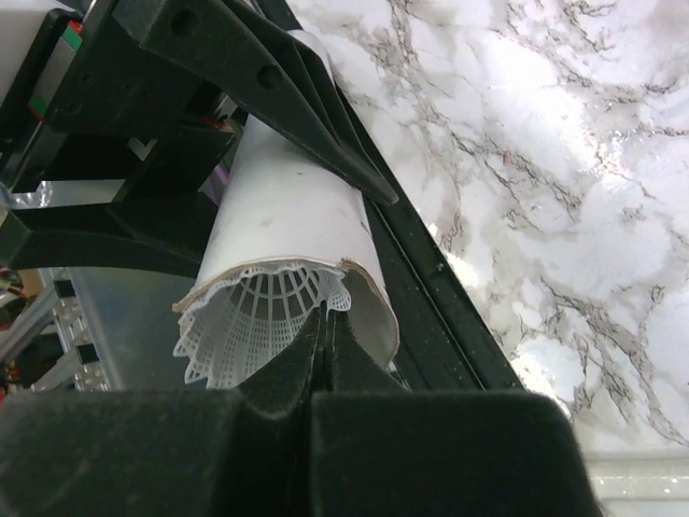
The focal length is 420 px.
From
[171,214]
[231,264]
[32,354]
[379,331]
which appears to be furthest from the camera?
[32,354]

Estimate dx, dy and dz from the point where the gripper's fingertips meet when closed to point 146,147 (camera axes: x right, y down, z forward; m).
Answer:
(-0.075, -0.066, 0.021)

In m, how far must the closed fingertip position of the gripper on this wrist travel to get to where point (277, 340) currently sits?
0.03

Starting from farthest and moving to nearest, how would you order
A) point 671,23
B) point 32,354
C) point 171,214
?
point 32,354, point 671,23, point 171,214

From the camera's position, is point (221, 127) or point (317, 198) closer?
point (317, 198)

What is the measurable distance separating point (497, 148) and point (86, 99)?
0.32m

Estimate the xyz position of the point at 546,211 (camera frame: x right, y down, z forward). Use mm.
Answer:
(165, -41, 349)

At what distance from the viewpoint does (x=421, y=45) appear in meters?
0.40

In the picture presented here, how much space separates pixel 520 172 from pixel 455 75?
0.356 ft

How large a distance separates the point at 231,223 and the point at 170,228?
5.8 cm

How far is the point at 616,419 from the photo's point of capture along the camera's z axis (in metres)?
0.33

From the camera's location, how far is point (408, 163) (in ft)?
1.33

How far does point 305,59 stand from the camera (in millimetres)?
185

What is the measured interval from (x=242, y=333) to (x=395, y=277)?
27.6cm

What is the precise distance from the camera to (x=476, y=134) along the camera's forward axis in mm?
375

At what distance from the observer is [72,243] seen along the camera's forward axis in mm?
147

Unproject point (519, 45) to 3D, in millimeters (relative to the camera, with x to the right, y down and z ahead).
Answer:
(147, -183, 357)

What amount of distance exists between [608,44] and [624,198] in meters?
0.12

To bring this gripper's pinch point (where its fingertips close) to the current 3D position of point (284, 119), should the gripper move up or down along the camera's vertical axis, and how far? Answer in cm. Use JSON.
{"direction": "up", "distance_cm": 7.0}

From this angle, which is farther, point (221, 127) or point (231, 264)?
point (221, 127)

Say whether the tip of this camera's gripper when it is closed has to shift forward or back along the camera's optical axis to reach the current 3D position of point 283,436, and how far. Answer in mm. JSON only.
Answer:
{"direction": "back", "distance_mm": 102}

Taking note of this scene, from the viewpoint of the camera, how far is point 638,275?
0.32m

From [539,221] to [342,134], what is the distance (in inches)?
9.10

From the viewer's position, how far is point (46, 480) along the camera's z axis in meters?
0.03

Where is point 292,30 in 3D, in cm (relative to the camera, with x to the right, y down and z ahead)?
(-5.8, -24.0, 43.9)

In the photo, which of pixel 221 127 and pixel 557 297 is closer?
pixel 221 127

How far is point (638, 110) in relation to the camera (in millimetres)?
317
